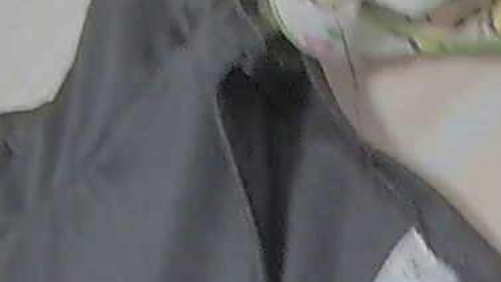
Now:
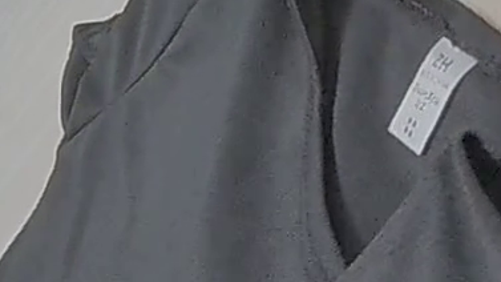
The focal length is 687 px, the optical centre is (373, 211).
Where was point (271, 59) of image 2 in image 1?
[206, 208]
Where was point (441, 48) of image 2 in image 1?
[413, 247]
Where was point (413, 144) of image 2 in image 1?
out of view
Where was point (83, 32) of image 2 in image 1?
[6, 120]
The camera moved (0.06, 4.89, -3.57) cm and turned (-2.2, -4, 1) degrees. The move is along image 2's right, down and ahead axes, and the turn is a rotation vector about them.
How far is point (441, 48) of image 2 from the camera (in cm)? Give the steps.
In image 1: (413, 247)
Lens distortion: small
Corrected for the turn = (413, 247) rotated by (2.2, 4, -1) degrees = (462, 220)
Shift in y = 220 - 48 = 172 px
Pixels from centre = 220 - 211 = 9 px
Depth = (focal length * move down - pixels from centre * move ahead) / shift = (687 * 4.89 - 9 * (-3.57)) / 172 = (3359.43 - (-32.13)) / 172 = 3391.56 / 172 = 19.7 cm
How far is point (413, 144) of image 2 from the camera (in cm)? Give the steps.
In image 1: out of view, so can't triangulate
Depth ≈ 19.1 cm
